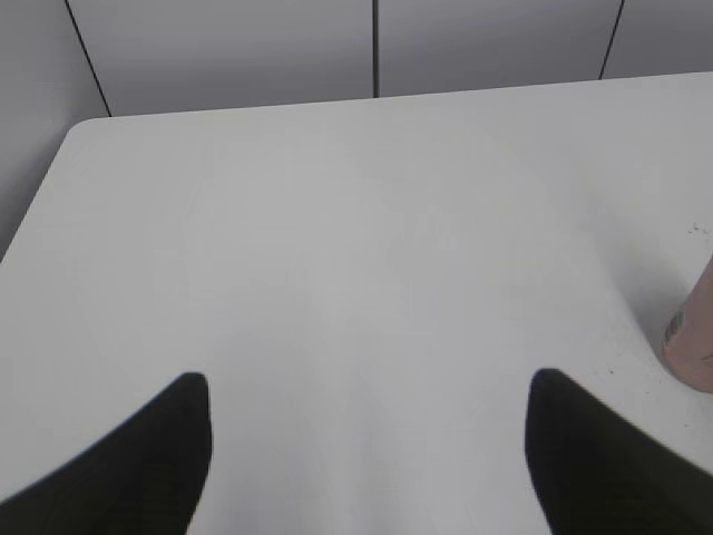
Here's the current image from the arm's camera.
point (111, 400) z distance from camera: 14.6 in
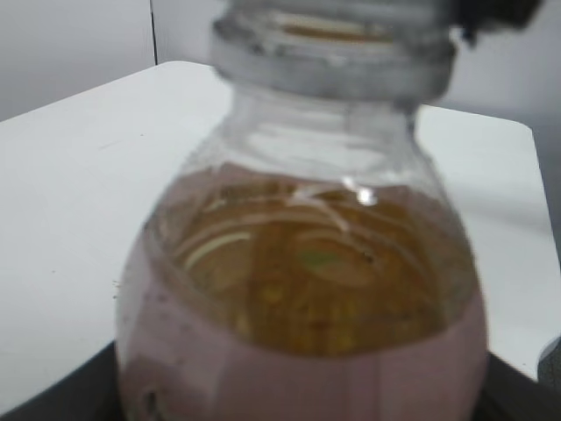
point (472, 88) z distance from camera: 23.9 in
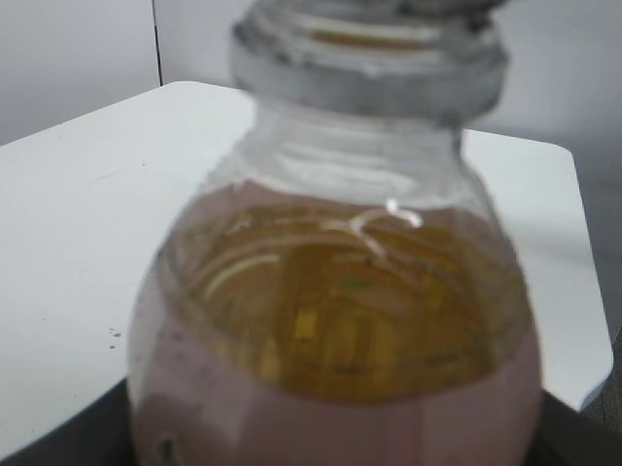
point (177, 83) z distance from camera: 28.9 in
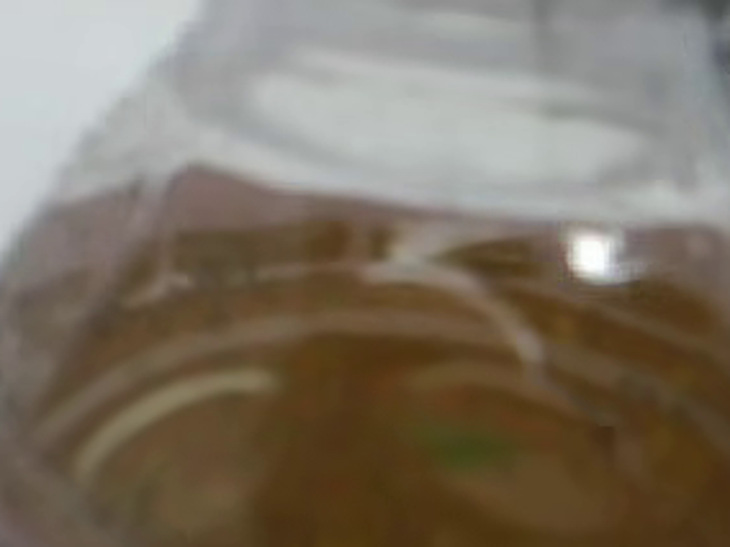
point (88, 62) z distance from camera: 20.1 in
